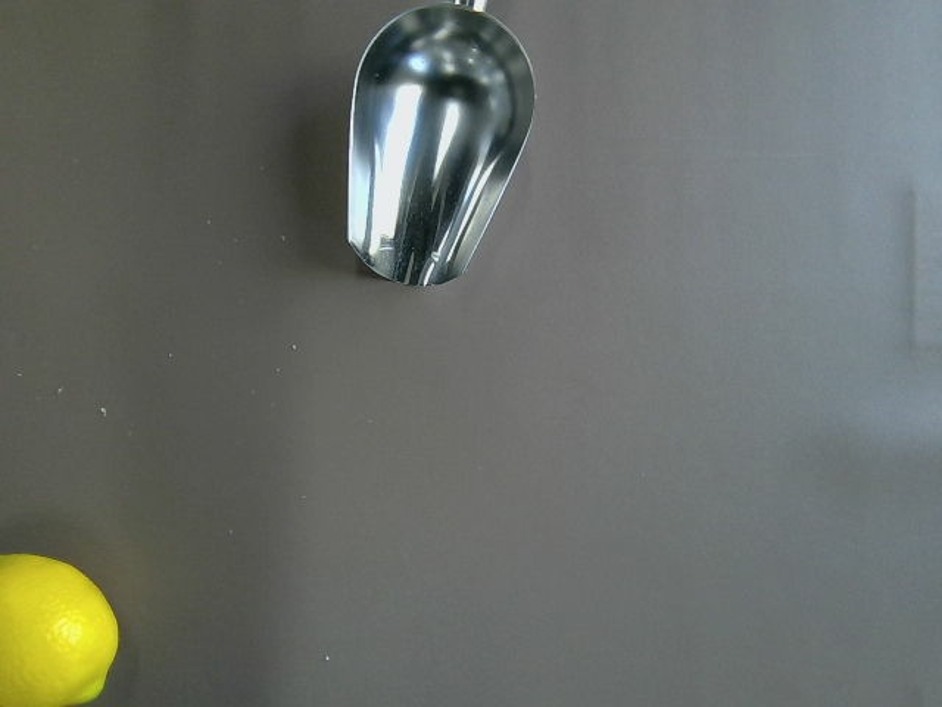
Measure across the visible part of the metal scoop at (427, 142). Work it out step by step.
True size ≈ 9.5 cm
Opposite edges: (349, 141), (524, 145)
Size in pixels = √((524 − 349)² + (145 − 141)²) = 175 px
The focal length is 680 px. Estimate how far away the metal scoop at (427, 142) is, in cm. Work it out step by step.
Distance from the camera = focal length × true size / size in pixels = 680 × 9.5 / 175 = 36.9 cm
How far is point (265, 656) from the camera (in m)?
0.39
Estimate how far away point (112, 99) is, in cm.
39.0
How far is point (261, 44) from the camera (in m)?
0.40
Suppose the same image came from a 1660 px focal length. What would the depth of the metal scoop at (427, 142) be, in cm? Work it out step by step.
Distance from the camera = focal length × true size / size in pixels = 1660 × 9.5 / 175 = 90.1 cm
